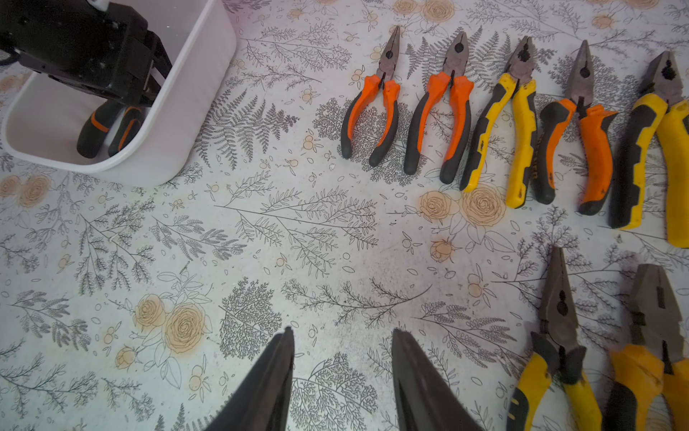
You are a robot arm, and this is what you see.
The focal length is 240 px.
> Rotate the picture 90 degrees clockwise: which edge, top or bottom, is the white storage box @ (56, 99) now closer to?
Top.
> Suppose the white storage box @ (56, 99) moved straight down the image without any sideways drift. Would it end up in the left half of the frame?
Yes.
